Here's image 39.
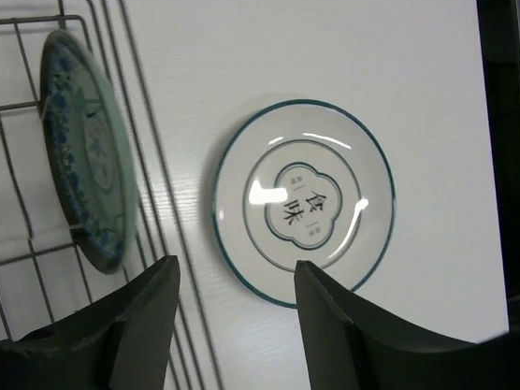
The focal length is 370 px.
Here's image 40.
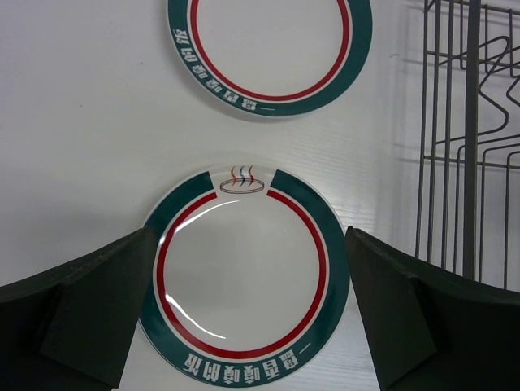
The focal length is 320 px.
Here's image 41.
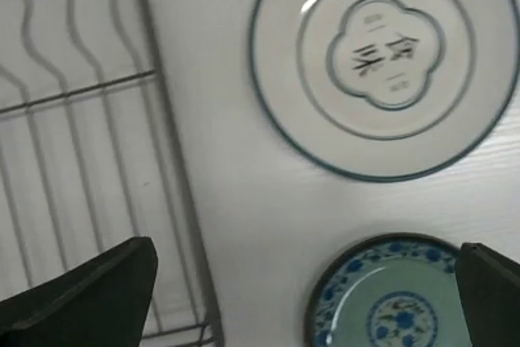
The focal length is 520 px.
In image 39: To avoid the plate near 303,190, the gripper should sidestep left.
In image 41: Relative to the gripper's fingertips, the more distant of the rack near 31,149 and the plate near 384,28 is the rack.
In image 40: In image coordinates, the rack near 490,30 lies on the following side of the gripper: right.
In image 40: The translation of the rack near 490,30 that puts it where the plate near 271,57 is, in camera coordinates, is 24.5 centimetres to the left, 4.8 centimetres down and 4.0 centimetres back.
